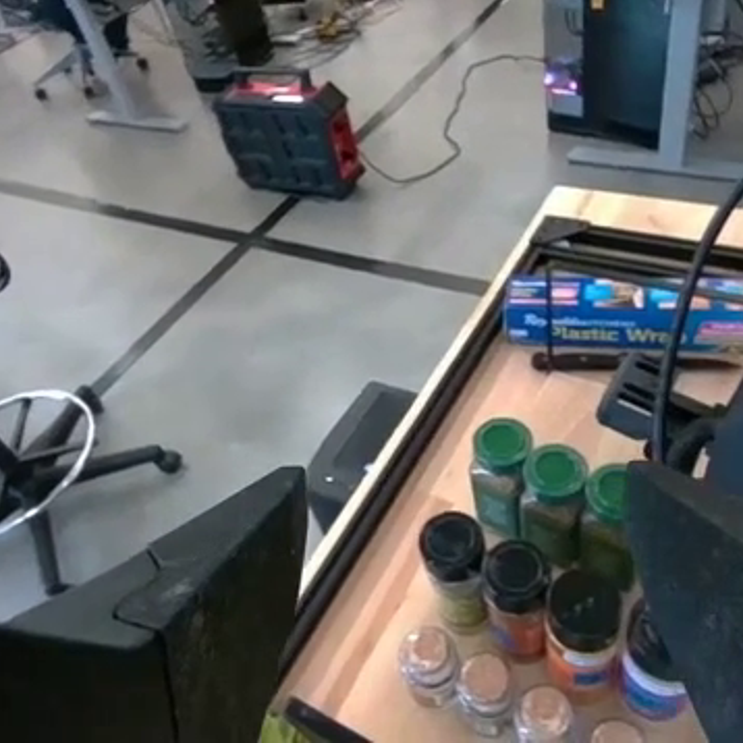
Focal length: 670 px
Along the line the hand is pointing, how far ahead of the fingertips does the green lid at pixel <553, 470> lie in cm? ~32.1 cm
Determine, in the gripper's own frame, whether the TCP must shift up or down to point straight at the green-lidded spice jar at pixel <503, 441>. Down
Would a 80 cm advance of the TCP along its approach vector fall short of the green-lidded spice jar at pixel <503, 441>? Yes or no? No
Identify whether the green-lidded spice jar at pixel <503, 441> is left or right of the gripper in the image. Right
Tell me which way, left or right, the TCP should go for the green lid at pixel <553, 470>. Right
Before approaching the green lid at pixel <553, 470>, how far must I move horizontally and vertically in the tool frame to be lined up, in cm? Right by 9.6 cm / down by 16.6 cm
